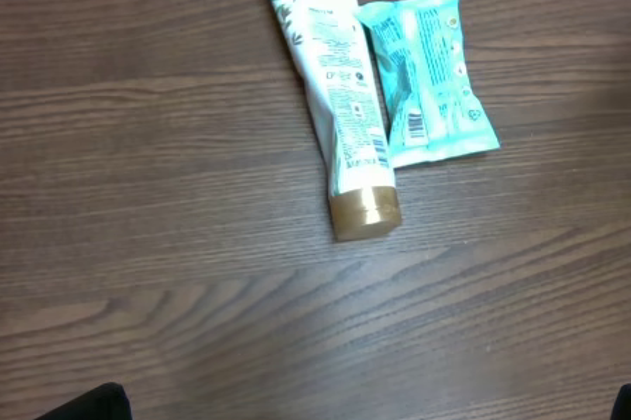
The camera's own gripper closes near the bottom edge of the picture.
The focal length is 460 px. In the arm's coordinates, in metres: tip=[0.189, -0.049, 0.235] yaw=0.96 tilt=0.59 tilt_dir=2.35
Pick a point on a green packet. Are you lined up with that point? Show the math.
Green packet: pixel (442, 128)
Spot straight below the gripper: (320, 332)
Error right in the image: about 0.087 m
Error up in the image: about 0.151 m
Image right, in the arm's axes = (cos(yaw), sin(yaw)) = (cos(0.96), sin(0.96)) = (0.574, 0.819)
Image up, in the arm's axes = (-sin(yaw), cos(yaw)) = (-0.819, 0.574)
Move = error right * image right + error up * image up = 0.087 * (0.574, 0.819) + 0.151 * (-0.819, 0.574) = (-0.074, 0.158) m
Target = tip + move = (0.189, -0.049) + (-0.074, 0.158) = (0.115, 0.109) m
Length of the move = sqrt((-0.074)^2 + 0.158^2) = 0.174 m
Lined up (within 0.02 m)? 0.174 >= 0.02, so no
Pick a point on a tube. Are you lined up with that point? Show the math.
Tube: pixel (358, 134)
Spot straight below the gripper: (320, 332)
Error right in the image: about 0.021 m
Error up in the image: about 0.136 m
Image right, in the arm's axes = (cos(yaw), sin(yaw)) = (cos(0.96), sin(0.96)) = (0.574, 0.819)
Image up, in the arm's axes = (-sin(yaw), cos(yaw)) = (-0.819, 0.574)
Move = error right * image right + error up * image up = 0.021 * (0.574, 0.819) + 0.136 * (-0.819, 0.574) = (-0.099, 0.095) m
Target = tip + move = (0.189, -0.049) + (-0.099, 0.095) = (0.090, 0.046) m
Length of the move = sqrt((-0.099)^2 + 0.095^2) = 0.137 m
Lined up (within 0.02 m)? 0.137 >= 0.02, so no
